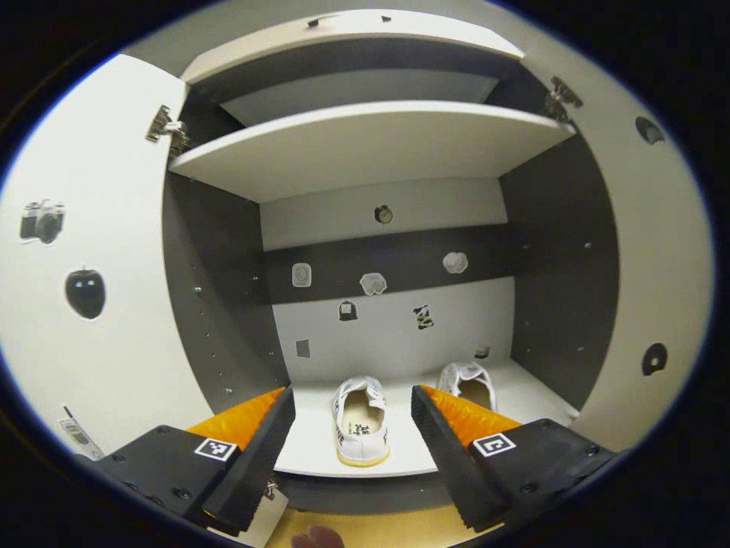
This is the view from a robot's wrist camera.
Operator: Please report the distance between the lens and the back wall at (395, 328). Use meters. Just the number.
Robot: 0.451
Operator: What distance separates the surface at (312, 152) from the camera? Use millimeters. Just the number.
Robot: 263
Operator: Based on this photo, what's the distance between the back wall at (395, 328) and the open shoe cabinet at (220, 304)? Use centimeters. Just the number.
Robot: 31.1
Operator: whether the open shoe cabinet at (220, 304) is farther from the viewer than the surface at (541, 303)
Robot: No
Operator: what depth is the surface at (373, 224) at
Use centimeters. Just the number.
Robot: 43.4
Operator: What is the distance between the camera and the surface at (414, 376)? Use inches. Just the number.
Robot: 18.2
